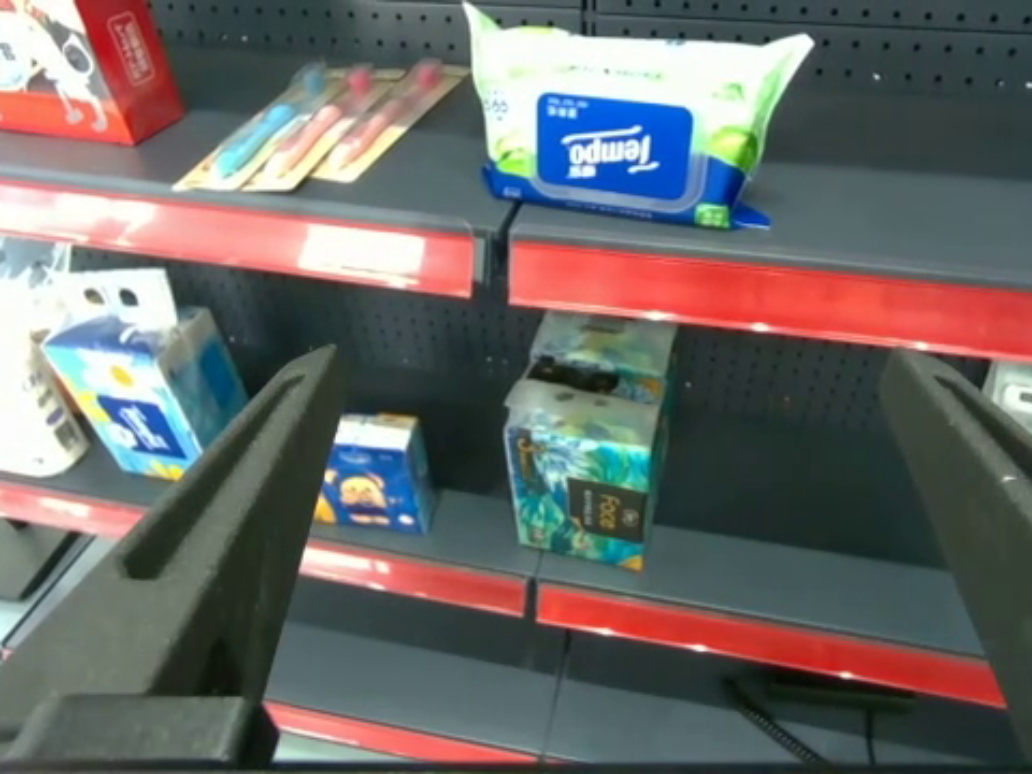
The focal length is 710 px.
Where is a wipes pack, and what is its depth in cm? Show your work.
Location: (643, 132)
Edges: (481, 105), (766, 132)
Apparent span = √((766 − 481)² + (132 − 105)²) = 286 px
True span ≈ 17.0 cm
Distance = focal length × true span / apparent span = 710 × 17.0 / 286 = 42.2 cm
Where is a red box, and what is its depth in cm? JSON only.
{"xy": [7, 63], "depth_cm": 51.6}
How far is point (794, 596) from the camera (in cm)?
71.1
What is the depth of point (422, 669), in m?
1.020
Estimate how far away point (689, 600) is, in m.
0.701
